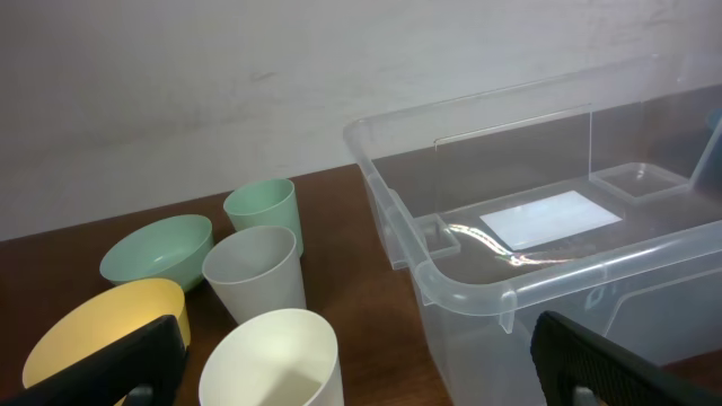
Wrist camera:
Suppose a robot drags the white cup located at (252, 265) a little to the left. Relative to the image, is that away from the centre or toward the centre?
away from the centre

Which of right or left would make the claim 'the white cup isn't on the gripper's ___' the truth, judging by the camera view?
right

